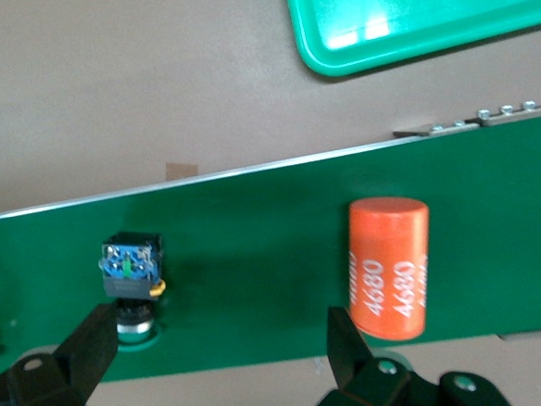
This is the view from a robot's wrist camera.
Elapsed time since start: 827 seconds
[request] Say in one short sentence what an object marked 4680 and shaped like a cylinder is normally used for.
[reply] It looks like a battery cell, which is normally used to store and supply electrical energy.
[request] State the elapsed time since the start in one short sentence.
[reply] The elapsed time since the start is 827 seconds.
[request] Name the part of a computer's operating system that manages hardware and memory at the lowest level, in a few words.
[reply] The kernel
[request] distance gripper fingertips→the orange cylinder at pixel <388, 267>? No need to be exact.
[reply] 11 centimeters.
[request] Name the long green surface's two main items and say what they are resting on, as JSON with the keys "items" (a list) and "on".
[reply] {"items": ["orange cylinder", "small device with a blue circuit board"], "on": "green conveyor-like strip"}
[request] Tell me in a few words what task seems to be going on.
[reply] Picking items from a conveyor belt
